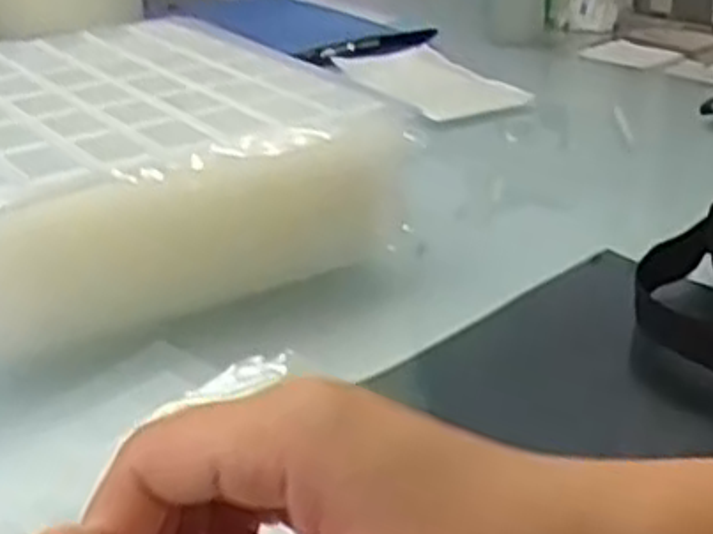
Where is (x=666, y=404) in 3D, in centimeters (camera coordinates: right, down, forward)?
(14.6, 6.5, 50.0)

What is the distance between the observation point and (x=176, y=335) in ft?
1.689

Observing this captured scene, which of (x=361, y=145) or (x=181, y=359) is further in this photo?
(x=361, y=145)

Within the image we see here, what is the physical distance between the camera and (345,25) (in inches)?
47.06

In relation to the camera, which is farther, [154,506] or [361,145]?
[361,145]

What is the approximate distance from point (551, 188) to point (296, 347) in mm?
899

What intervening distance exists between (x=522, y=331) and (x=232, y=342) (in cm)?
14.4

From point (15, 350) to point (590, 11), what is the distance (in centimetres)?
88.4

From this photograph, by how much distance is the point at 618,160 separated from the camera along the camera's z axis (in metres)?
1.307

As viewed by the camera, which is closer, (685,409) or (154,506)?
(154,506)

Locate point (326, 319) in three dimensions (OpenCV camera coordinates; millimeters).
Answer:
(-15, 27, 558)

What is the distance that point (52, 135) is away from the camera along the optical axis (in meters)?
0.525

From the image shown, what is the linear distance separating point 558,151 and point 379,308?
2.608ft

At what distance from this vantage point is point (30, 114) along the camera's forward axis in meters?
0.561

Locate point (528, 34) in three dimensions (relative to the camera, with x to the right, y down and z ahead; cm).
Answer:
(20.5, -27.8, 127.0)

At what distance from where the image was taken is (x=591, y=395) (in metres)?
0.514

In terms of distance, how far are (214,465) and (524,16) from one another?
1062 mm

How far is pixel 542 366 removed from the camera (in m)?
0.526

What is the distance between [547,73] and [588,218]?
0.350m

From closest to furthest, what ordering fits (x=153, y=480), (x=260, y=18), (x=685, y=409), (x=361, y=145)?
1. (x=153, y=480)
2. (x=685, y=409)
3. (x=361, y=145)
4. (x=260, y=18)

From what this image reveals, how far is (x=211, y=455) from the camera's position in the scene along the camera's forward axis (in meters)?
0.251

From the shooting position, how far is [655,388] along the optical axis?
505 millimetres

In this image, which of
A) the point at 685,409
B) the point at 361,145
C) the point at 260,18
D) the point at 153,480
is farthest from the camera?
the point at 260,18
